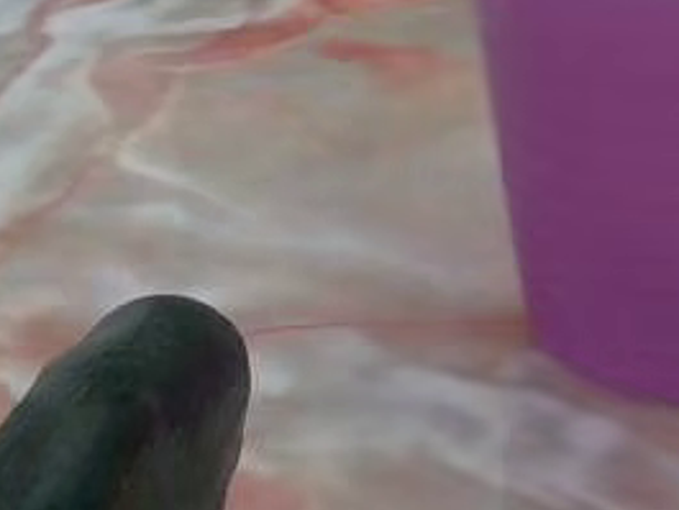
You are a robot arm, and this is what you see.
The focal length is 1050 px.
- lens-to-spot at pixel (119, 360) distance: 0.087 meters
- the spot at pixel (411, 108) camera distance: 0.294 meters
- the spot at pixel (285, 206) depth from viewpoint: 0.253 meters
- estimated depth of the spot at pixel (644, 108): 0.140 meters
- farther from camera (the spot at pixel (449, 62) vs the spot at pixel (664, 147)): The spot at pixel (449, 62)
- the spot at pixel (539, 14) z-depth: 0.142 meters
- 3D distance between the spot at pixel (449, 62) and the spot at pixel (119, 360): 0.249 meters
